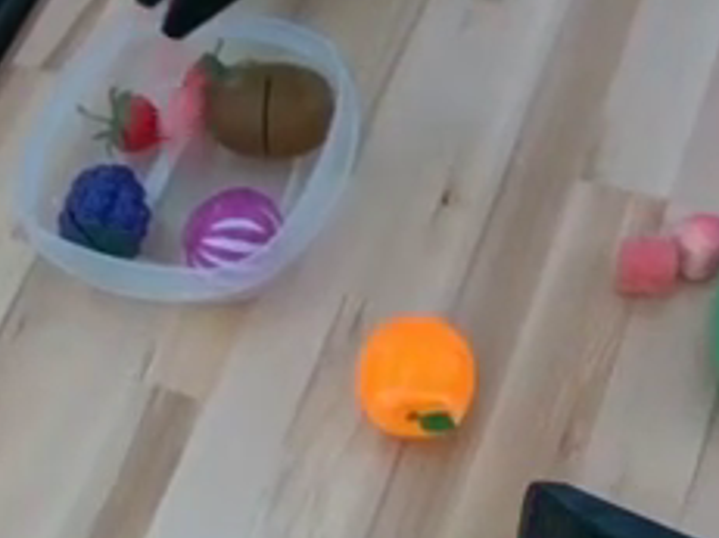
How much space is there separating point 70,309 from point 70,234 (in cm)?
4.9

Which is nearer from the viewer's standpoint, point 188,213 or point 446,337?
point 446,337

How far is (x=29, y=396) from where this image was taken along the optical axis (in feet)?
1.686

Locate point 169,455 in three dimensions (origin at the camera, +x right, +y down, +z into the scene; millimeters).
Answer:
(-95, 93, 493)

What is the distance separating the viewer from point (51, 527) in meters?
0.477

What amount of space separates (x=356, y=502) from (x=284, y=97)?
20.9 cm

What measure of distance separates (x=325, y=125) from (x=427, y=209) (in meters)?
0.070

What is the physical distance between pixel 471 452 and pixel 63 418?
204 mm

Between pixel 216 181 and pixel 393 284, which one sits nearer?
pixel 393 284

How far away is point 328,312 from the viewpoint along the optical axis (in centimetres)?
52.8

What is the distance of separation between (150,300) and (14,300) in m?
0.098

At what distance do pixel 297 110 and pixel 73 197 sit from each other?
0.408 ft

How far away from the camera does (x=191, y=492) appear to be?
0.483 meters

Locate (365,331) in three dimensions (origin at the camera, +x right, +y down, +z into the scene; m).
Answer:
(0.001, 0.032, 0.521)

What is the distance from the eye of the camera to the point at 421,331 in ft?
1.544

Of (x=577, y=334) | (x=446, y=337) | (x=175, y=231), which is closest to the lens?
(x=446, y=337)

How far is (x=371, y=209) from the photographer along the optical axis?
1.829 feet

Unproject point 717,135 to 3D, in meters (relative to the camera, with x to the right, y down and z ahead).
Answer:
(0.173, -0.065, 0.564)

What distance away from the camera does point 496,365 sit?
50.9 centimetres

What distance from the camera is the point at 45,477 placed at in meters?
0.490

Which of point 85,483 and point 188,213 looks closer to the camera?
point 85,483

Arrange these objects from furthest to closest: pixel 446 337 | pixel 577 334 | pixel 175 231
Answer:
pixel 175 231 > pixel 577 334 > pixel 446 337

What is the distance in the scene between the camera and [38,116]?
2.008ft
